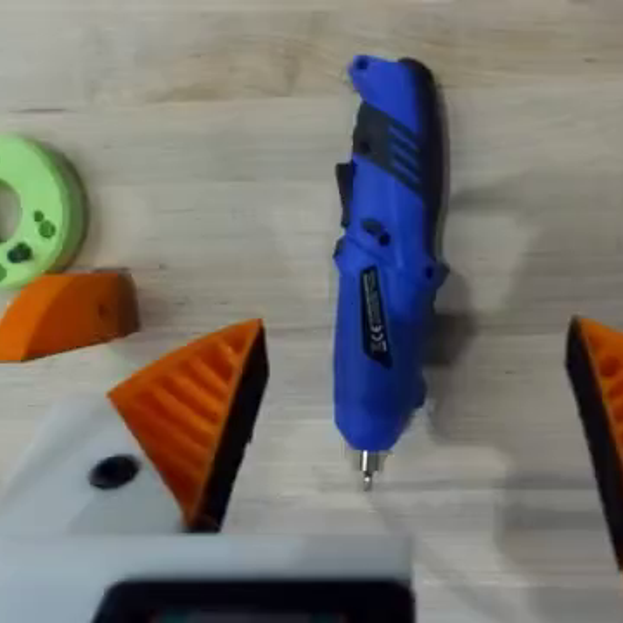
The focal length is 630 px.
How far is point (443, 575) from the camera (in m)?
0.368
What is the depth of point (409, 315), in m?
0.321
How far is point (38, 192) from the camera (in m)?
0.350
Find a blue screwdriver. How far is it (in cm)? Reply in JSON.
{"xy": [391, 269], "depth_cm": 31.7}
